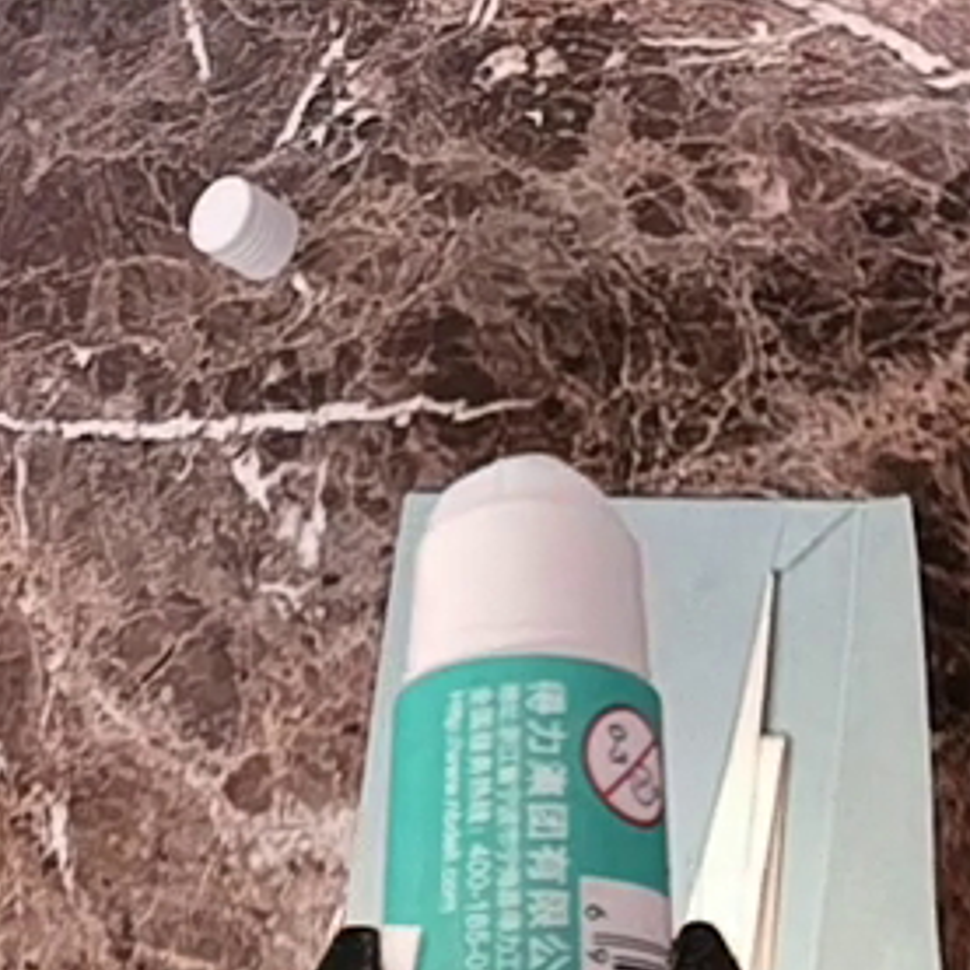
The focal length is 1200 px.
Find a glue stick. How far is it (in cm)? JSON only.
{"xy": [527, 898], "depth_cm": 8.0}
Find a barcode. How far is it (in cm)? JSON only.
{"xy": [628, 922], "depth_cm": 8.1}
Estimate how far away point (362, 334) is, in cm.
31.5
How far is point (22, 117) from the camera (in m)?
0.448
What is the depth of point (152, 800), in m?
0.301
